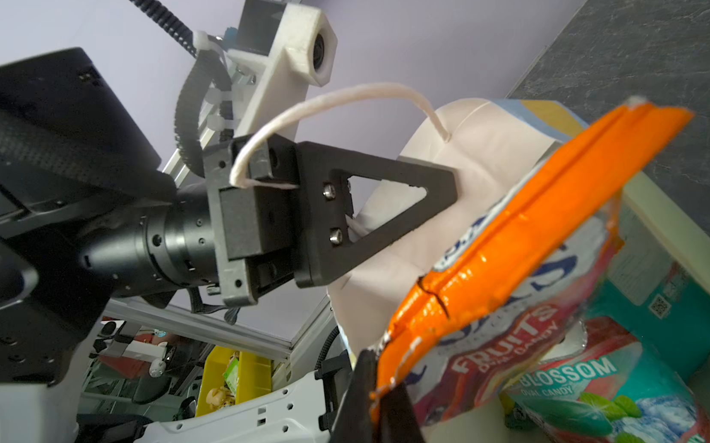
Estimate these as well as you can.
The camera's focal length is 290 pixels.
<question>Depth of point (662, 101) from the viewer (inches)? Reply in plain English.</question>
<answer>Roughly 12.4 inches from the viewpoint.</answer>
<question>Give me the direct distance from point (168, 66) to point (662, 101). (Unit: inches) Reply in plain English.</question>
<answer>The distance is about 25.1 inches.</answer>
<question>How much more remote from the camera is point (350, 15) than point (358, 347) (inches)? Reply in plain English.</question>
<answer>Roughly 11.2 inches farther from the camera.</answer>
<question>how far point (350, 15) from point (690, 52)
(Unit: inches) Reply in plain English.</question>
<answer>I get 17.4 inches.</answer>
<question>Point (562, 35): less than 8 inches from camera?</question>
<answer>no</answer>
